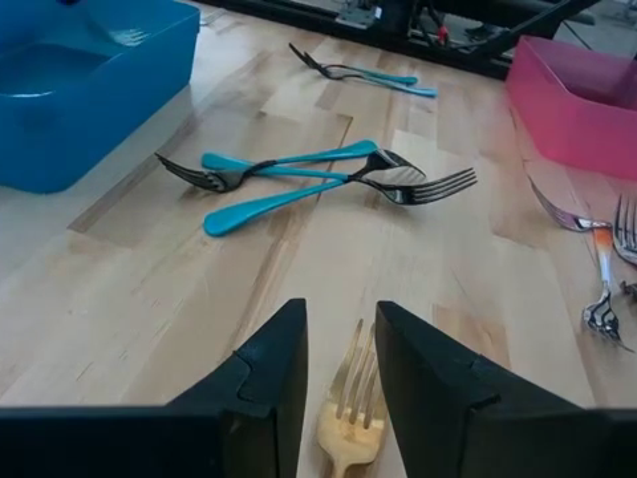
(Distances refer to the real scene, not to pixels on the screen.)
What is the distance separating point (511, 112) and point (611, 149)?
0.143 metres

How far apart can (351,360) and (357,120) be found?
29.2cm

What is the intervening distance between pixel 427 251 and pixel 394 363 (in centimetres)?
21.6

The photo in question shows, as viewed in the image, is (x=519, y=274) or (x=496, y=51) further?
(x=496, y=51)

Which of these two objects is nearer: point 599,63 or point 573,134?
point 573,134

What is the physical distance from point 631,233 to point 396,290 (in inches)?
9.73

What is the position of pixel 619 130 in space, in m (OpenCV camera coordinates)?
(0.292, -0.105, 0.426)

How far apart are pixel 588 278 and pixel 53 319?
33.8 cm

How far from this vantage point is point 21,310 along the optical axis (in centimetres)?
20.0

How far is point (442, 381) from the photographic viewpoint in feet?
0.221

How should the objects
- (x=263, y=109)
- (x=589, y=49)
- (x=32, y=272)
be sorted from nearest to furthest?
(x=32, y=272)
(x=263, y=109)
(x=589, y=49)

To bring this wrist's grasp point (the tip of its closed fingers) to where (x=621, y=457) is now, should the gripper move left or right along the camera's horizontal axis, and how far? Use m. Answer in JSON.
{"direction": "right", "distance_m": 0.019}

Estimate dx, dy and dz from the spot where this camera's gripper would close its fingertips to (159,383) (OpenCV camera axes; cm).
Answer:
(-7.7, 4.4, 7.7)

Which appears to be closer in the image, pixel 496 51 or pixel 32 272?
pixel 32 272

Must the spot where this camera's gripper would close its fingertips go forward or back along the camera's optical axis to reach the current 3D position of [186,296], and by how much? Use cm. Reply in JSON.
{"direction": "forward", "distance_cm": 11.6}

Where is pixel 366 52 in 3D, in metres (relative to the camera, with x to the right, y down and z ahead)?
(0.071, -0.275, 0.638)

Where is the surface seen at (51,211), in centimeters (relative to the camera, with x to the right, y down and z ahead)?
(-16.3, -1.7, 25.4)

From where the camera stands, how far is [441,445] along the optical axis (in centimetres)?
6.9

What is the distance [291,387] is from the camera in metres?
0.070

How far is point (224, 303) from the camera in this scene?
228mm

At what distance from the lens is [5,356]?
0.181 metres

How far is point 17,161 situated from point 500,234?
329 millimetres

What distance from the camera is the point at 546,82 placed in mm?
481

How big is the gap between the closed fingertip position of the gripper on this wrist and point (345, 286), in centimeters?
14.7

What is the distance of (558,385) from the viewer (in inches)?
9.03

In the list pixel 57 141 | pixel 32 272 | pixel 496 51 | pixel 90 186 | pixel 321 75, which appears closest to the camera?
pixel 32 272

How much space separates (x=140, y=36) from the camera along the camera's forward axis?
42.8cm
